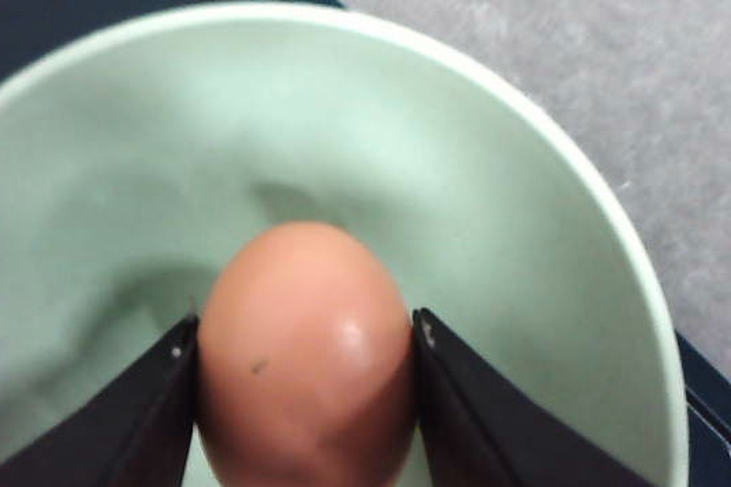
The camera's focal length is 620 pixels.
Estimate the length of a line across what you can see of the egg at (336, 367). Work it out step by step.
Real size ≈ 3.8 cm
Opposite edges: (200, 367), (413, 367)
Size in pixels = 413 − 200 = 213 px
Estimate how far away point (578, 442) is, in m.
0.081
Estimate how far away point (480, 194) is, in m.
0.125
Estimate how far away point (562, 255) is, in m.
0.115
